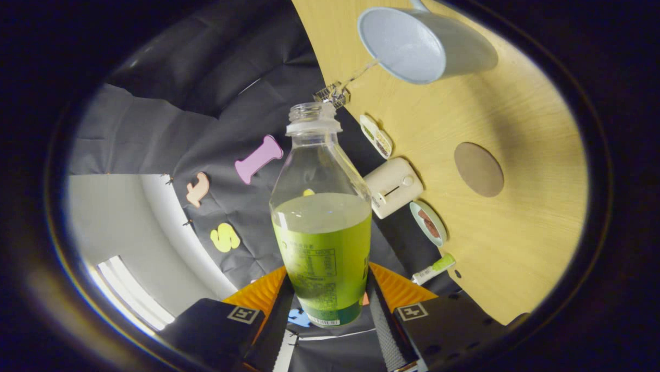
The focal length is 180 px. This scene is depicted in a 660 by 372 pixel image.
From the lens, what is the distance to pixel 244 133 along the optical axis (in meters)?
0.808

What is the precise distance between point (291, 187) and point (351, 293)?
0.305ft

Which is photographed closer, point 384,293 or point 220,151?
point 384,293

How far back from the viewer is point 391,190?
1.384 feet

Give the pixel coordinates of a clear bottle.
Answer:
(321, 221)

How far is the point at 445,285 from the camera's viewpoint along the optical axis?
0.610m

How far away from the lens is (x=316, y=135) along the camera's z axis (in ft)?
0.310

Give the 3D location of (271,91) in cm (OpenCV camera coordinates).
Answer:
(-30.5, -56.7, 75.0)

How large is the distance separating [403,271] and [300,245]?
2.710ft

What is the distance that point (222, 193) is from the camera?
2.819 ft

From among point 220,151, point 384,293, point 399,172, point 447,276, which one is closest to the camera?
point 384,293

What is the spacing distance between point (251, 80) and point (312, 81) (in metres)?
0.357

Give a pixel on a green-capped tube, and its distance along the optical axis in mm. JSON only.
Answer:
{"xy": [433, 269], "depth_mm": 446}

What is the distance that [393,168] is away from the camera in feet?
1.396

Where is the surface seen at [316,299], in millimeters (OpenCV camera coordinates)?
(-10, 92, 99)

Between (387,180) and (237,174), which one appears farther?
(237,174)

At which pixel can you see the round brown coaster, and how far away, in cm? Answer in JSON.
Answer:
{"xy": [478, 169], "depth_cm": 20.7}

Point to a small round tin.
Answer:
[427,223]

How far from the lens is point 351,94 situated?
1.668 ft

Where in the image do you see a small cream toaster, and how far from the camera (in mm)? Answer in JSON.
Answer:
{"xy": [393, 187], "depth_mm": 412}

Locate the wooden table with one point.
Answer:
[520, 221]

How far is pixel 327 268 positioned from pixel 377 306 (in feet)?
0.142

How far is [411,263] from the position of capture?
67.9 cm
